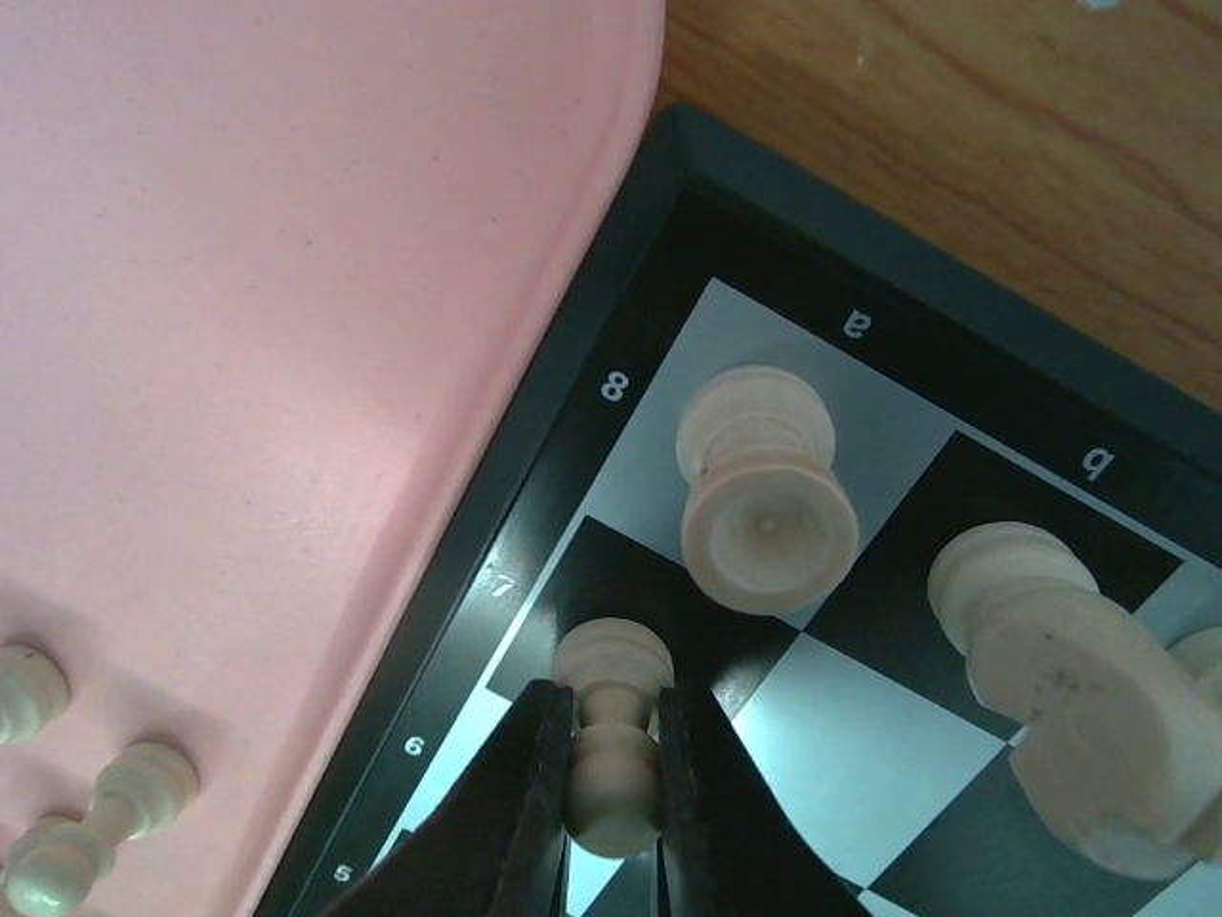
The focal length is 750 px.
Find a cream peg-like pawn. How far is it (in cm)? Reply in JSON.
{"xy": [613, 660], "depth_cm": 9.2}
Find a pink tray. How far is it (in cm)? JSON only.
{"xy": [298, 224], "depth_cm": 10.1}
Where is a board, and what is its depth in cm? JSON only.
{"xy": [978, 415], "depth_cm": 8.4}
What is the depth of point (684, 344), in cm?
8.6
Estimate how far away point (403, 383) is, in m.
0.11
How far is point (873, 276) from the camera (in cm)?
8.1
